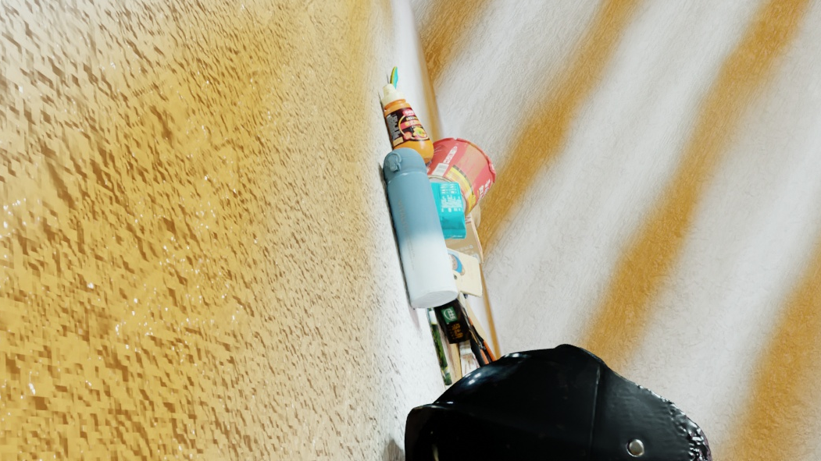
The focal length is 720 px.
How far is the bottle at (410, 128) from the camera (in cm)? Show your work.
Edge pixels: (383, 87), (429, 162)
Real size across the view ≈ 14.9 cm
Size in the image = √((429 - 383)² + (162 - 87)²) = 88 px
Depth = focal length · real size / size in the image = 720 · 14.9 / 88 = 121.9 cm
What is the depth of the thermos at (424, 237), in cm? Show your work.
Edge pixels: (398, 149), (436, 307)
Real size across the view ≈ 22.0 cm
Size in the image = √((436 - 398)² + (307 - 149)²) = 163 px
Depth = focal length · real size / size in the image = 720 · 22.0 / 163 = 97.2 cm
